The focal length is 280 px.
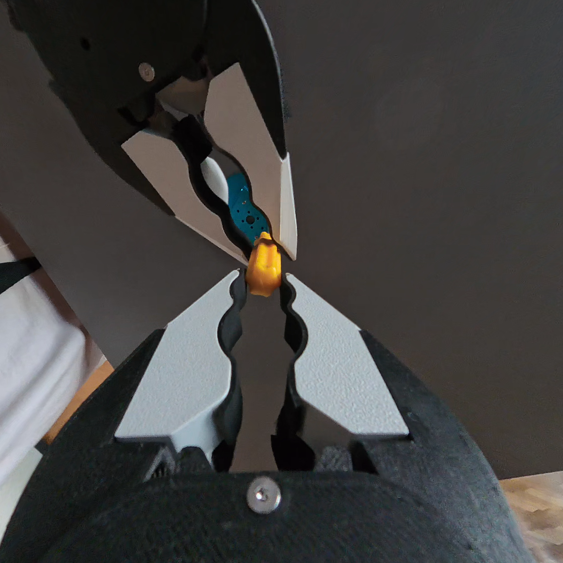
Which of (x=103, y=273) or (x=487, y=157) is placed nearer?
(x=487, y=157)

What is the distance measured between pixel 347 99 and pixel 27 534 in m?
0.285

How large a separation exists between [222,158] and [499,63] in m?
0.224

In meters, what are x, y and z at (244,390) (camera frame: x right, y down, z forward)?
(-0.049, 0.143, 0.356)

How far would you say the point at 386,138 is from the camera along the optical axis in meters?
0.249

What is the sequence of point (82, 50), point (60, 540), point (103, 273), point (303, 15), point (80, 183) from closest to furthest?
point (60, 540) < point (82, 50) < point (303, 15) < point (80, 183) < point (103, 273)

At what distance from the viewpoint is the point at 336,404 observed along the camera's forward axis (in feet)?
0.228

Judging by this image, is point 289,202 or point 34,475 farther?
point 289,202

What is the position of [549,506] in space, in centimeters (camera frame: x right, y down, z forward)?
(252.8, 214.4, 265.7)

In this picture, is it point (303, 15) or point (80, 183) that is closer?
point (303, 15)

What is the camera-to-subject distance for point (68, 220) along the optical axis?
10.21 inches

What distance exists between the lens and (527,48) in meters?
0.231

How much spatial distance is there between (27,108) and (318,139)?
0.235 m

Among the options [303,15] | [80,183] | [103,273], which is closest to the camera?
[303,15]

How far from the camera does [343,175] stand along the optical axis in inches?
10.20

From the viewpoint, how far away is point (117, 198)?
0.255 metres

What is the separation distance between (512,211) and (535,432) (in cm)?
35.4

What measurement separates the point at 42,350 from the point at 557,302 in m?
0.561

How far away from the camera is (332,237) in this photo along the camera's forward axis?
28.2 cm

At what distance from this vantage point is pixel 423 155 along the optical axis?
0.257 metres

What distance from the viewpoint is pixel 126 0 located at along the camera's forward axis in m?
0.102

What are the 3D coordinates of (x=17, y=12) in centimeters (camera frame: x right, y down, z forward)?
(-9.7, -9.8, 10.5)

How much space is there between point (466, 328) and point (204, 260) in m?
0.306
